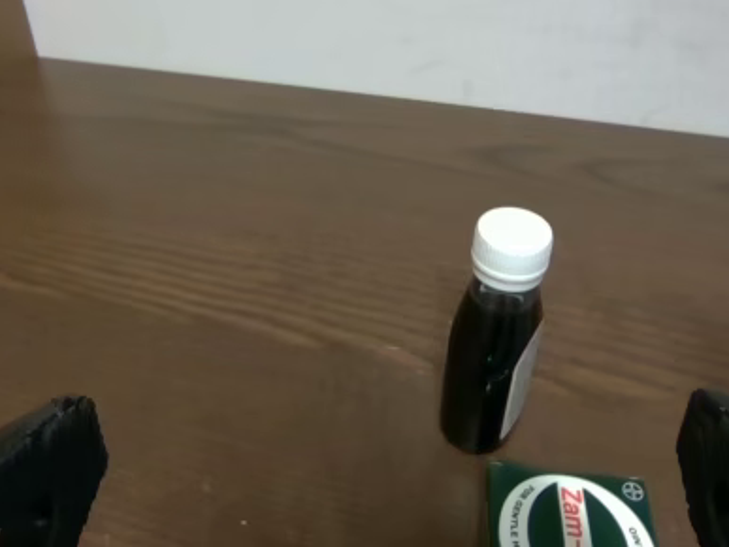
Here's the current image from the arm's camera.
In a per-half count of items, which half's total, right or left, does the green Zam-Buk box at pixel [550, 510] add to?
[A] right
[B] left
A
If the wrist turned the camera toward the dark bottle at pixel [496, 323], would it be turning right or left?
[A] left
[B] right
B
